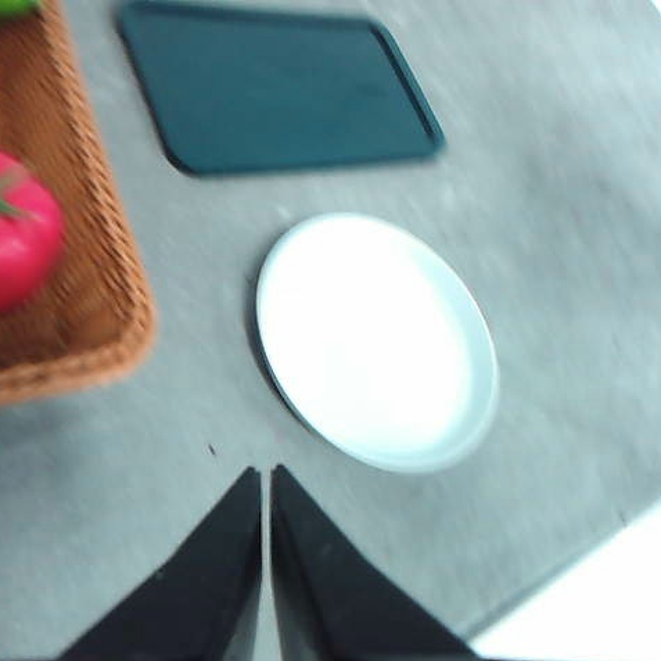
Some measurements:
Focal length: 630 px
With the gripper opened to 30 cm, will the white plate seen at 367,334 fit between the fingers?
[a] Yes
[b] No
a
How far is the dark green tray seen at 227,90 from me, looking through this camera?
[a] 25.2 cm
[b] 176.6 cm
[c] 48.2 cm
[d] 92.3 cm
c
